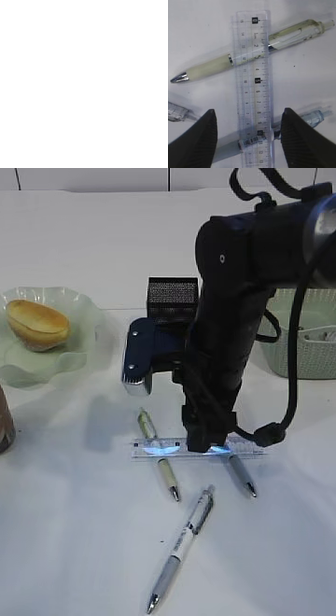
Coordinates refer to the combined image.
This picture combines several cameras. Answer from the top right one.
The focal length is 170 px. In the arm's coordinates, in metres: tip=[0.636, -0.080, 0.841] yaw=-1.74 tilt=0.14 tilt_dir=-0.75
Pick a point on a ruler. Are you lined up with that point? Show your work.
Ruler: pixel (253, 88)
Going straight down, the gripper lands at: (244, 90)
Gap right in the picture ≈ 0.009 m
Gap up in the picture ≈ 0.002 m
Picture right, in the arm's axes = (cos(yaw), sin(yaw)) = (cos(-1.74), sin(-1.74)) = (-0.168, -0.986)
Picture up, in the arm's axes = (-sin(yaw), cos(yaw)) = (0.986, -0.168)
Move = gap right * picture right + gap up * picture up = 0.009 * (-0.168, -0.986) + 0.002 * (0.986, -0.168) = (0.000, -0.009) m
Target = tip + move = (0.636, -0.080) + (0.000, -0.009) = (0.636, -0.089) m
Distance to move = sqrt(0.000^2 + (-0.009)^2) = 0.009 m
Lined up (within 0.02 m)? 0.009 < 0.02, so yes
